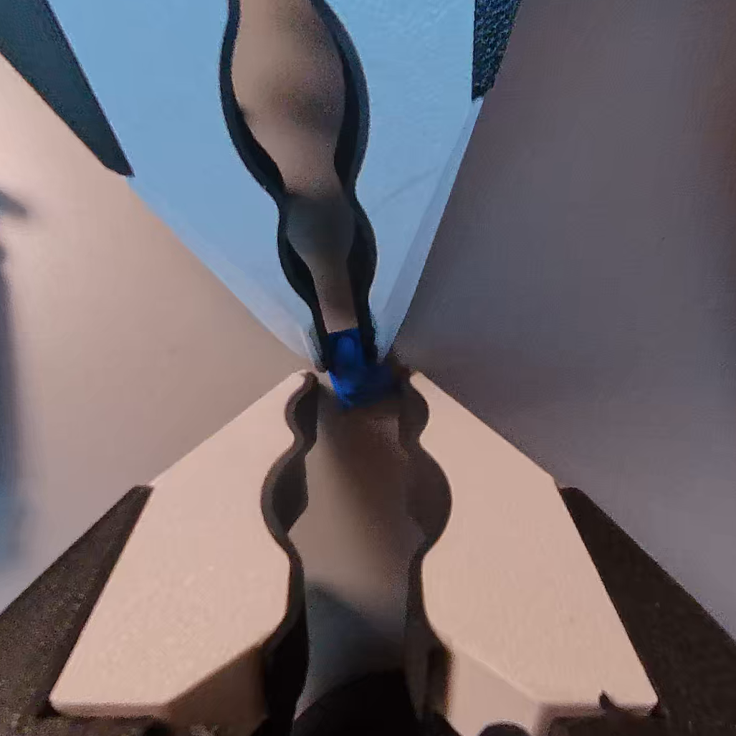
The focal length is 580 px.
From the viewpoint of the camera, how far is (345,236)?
16.5 cm

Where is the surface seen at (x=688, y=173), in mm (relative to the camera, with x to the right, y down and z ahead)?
(90, -53, 171)

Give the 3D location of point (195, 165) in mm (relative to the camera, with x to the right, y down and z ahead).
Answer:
(-30, -34, 104)

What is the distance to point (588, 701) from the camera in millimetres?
61

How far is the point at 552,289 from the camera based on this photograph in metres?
0.163

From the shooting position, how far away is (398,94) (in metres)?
0.103

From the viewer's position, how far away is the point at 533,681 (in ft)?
0.206

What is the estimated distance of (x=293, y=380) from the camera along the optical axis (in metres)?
0.125

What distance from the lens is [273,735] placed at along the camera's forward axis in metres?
0.135

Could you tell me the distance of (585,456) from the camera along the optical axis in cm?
15.4

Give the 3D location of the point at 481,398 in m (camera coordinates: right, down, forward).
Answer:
(0.031, 0.010, 0.157)

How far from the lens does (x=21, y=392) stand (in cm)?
15.3
